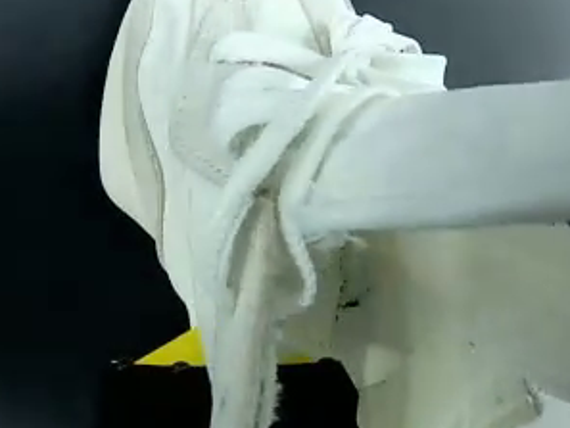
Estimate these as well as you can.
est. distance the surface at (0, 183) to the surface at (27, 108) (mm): 33
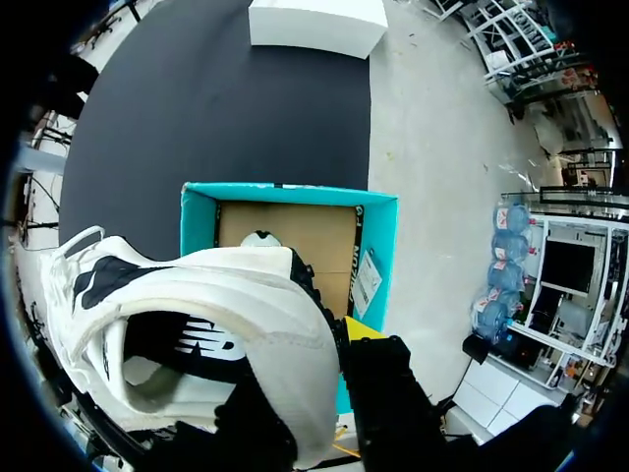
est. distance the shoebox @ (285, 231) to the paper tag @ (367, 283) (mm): 177
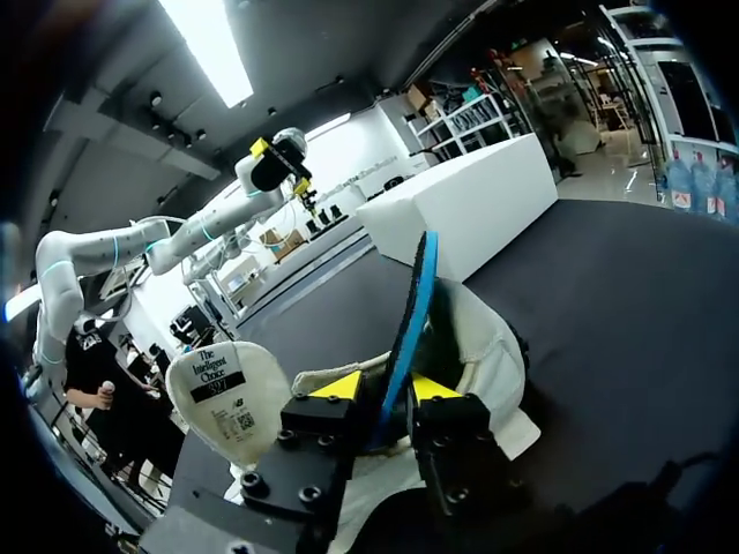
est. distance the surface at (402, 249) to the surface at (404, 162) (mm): 4686
